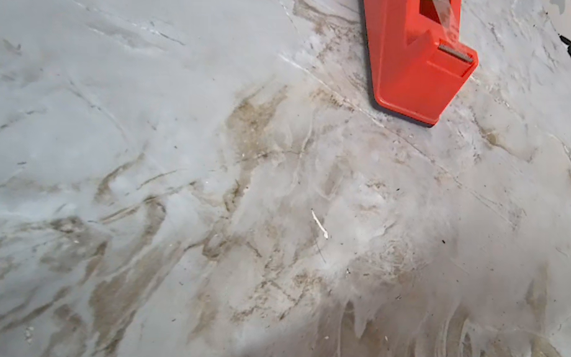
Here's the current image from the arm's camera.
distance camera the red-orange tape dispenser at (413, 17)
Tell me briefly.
30.3 centimetres.
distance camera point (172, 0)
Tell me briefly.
29.4 centimetres.
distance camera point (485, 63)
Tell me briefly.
42.2 centimetres.
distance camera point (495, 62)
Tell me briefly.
43.2 centimetres.
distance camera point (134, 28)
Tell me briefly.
27.3 centimetres.
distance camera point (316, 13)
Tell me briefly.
34.4 centimetres.
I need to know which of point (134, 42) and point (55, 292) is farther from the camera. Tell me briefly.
Point (134, 42) is more distant.
